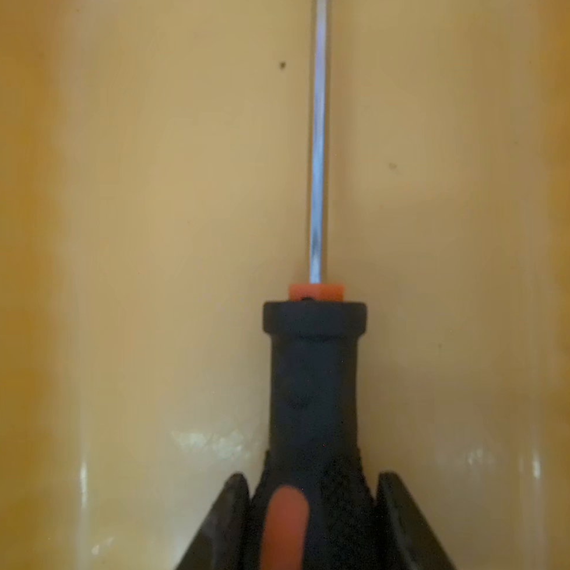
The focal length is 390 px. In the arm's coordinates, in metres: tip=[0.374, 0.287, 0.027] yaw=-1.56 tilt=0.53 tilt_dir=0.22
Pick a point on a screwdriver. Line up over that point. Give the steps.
Screwdriver: at (309, 519)
Where the gripper would land: (309, 489)
Error right in the image ~ 0.003 m
Error up in the image ~ 0.006 m, after correcting for the viewing angle (in raw pixels, the point is below the landing spot)
Image right, in the arm's axes = (cos(yaw), sin(yaw)) = (cos(-1.56), sin(-1.56)) = (0.011, -1.000)
Image up, in the arm's axes = (-sin(yaw), cos(yaw)) = (1.000, 0.011)
Move = error right * image right + error up * image up = 0.003 * (0.011, -1.000) + 0.006 * (1.000, 0.011) = (0.006, -0.003) m
New position = tip + move = (0.374, 0.287) + (0.006, -0.003) = (0.380, 0.284) m
Length of the move = sqrt(0.006**2 + (-0.003)**2) = 0.007 m
Lined up before the move (within 0.02 m)? 0.007 < 0.02, so yes
